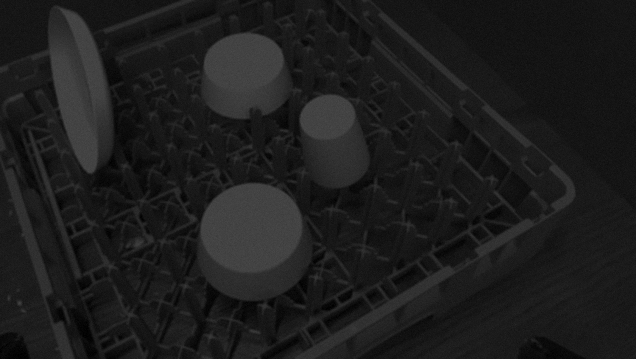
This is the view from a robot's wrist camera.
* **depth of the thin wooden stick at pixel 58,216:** 55.6 centimeters.
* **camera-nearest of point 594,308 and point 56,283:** Point 56,283.
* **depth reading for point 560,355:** 8.7 centimeters.
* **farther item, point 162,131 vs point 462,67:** Point 462,67.
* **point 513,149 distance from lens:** 59.1 centimeters.
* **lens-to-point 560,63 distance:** 63.8 centimeters.
